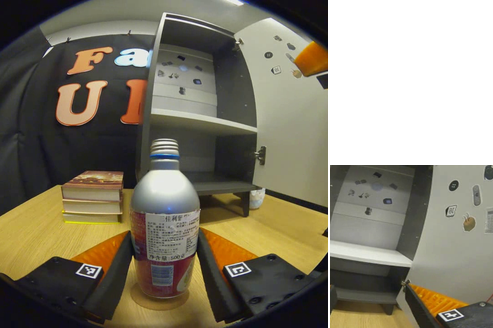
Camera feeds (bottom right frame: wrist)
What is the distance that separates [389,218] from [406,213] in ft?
0.182

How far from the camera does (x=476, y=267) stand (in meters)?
0.137

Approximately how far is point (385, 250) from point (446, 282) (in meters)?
0.241

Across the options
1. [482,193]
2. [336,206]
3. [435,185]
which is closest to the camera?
[482,193]

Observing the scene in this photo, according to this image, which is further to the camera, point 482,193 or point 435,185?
point 435,185

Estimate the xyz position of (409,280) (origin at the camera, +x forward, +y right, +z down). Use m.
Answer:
(0.285, -0.001, 0.078)

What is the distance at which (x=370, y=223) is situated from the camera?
1.272 feet

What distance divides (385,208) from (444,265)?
0.280m

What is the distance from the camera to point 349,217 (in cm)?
36.3

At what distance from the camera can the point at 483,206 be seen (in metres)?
0.135

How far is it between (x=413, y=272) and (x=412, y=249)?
0.226 ft

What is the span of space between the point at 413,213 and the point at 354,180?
0.203 metres

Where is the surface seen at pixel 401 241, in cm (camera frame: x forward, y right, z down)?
(40.4, -2.9, -1.4)

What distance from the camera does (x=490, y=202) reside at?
127mm

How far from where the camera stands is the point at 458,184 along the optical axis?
18.0 cm

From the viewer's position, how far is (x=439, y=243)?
21.2cm

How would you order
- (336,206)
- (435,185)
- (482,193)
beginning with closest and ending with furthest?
(482,193)
(435,185)
(336,206)

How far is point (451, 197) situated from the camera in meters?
0.196

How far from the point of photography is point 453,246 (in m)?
0.181

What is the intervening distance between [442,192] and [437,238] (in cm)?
8.5

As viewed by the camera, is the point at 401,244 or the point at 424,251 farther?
the point at 401,244

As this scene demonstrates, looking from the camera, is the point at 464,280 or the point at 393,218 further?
the point at 393,218

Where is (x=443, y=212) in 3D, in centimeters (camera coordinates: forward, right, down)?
(21.4, 5.2, -5.6)
